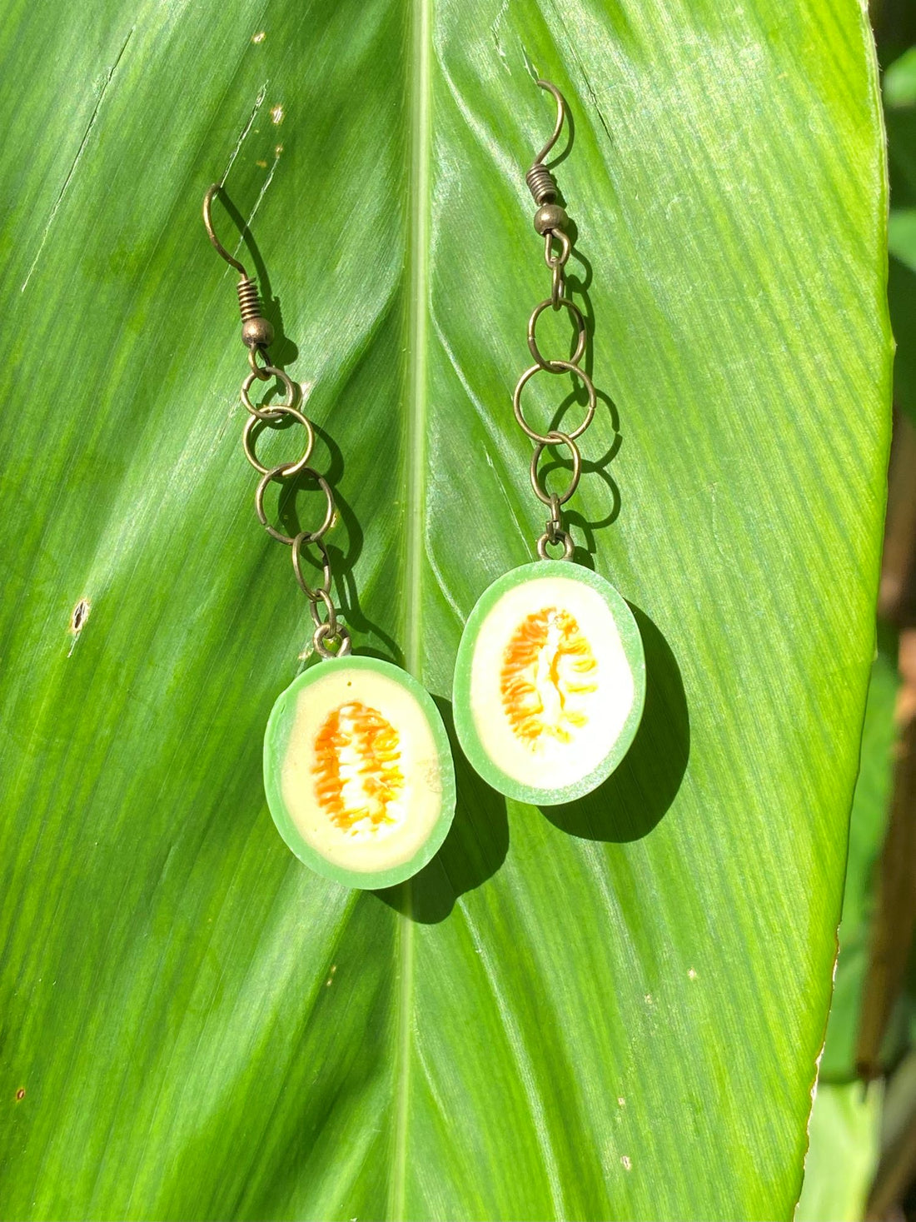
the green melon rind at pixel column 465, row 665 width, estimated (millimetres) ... 22
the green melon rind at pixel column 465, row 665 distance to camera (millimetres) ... 132
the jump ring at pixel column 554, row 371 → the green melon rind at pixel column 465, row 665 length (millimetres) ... 35
